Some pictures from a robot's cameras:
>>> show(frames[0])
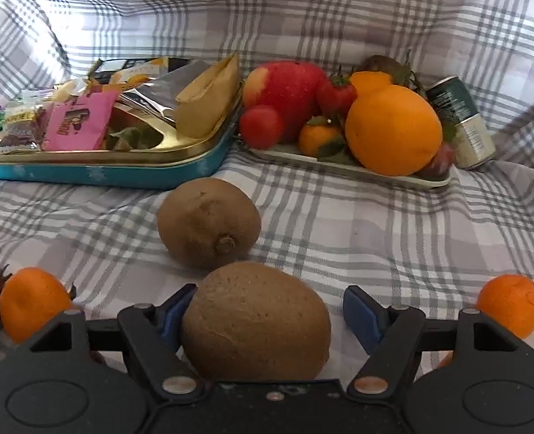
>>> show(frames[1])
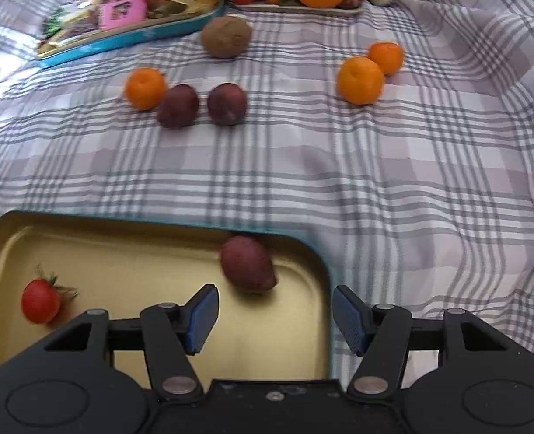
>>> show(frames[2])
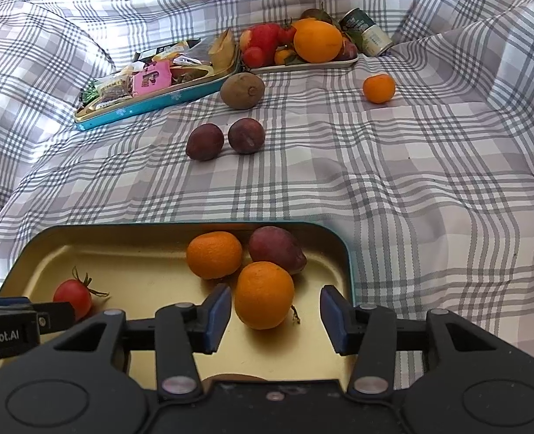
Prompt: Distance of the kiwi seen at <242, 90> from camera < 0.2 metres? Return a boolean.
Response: False

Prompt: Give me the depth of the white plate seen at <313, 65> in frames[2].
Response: About 0.455 metres

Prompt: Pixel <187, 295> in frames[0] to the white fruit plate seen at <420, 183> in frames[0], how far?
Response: About 0.195 metres

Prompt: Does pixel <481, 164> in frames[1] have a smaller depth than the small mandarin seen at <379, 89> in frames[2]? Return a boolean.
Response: True

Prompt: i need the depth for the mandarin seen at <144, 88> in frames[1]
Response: About 0.278 metres

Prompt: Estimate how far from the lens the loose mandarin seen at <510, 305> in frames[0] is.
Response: About 0.124 metres

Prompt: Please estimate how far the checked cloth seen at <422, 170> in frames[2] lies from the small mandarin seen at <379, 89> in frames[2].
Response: About 0.132 metres

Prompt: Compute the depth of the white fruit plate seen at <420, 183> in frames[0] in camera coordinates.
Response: About 0.232 metres

